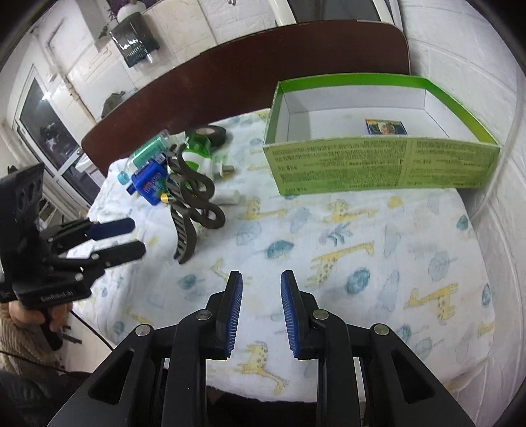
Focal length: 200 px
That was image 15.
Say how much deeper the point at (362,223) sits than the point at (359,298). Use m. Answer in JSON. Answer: {"result_m": 0.035}
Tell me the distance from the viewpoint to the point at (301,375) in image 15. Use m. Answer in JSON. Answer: {"result_m": 0.116}
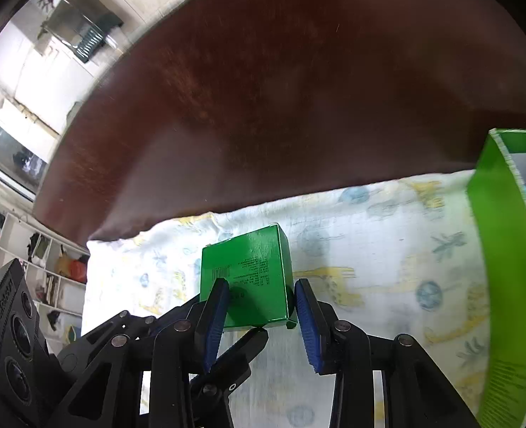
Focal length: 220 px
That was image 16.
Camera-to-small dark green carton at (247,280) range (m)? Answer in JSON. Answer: {"result_m": 0.120}
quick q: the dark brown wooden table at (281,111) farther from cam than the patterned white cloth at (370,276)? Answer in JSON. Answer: {"result": false}
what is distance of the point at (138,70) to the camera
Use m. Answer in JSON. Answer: {"result_m": 0.078}
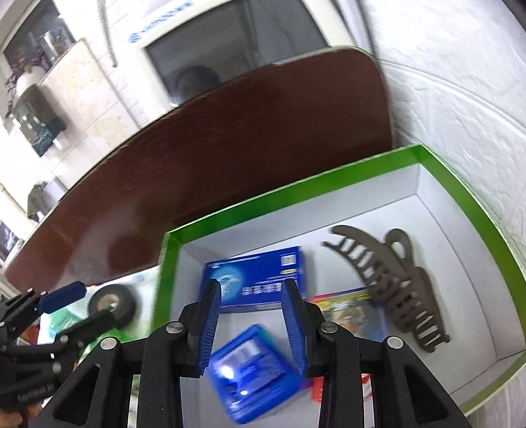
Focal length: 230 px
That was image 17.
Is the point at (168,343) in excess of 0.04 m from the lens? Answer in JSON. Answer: {"result": true}
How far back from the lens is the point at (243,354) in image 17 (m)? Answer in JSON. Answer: {"result_m": 0.123}
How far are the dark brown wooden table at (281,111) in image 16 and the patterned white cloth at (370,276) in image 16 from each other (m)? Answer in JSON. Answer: {"result_m": 0.117}
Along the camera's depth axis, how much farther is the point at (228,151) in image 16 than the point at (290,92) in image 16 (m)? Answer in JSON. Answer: {"result_m": 0.037}
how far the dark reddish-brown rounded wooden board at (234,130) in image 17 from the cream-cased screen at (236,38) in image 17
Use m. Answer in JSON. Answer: {"result_m": 0.096}
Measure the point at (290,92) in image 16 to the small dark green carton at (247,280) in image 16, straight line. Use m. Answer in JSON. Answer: {"result_m": 0.103}
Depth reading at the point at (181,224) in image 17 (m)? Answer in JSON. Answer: {"result_m": 0.227}
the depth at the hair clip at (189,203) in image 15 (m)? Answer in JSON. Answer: {"result_m": 0.184}
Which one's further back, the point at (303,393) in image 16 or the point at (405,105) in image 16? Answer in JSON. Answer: {"result": "point at (303,393) in image 16"}
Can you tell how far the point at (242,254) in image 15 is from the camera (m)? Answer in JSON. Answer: {"result_m": 0.193}
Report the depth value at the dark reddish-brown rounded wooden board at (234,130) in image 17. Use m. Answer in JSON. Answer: {"result_m": 0.171}
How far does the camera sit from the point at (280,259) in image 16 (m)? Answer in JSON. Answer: {"result_m": 0.119}
